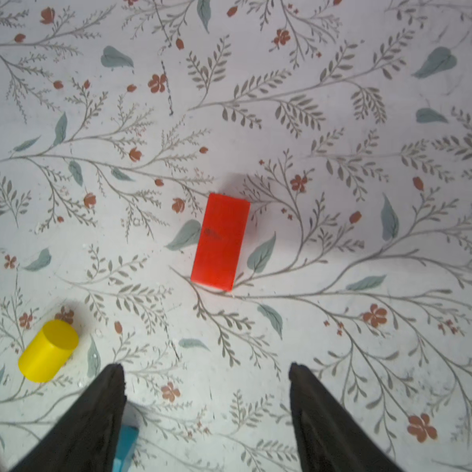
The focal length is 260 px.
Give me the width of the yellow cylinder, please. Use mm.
approximately 28mm

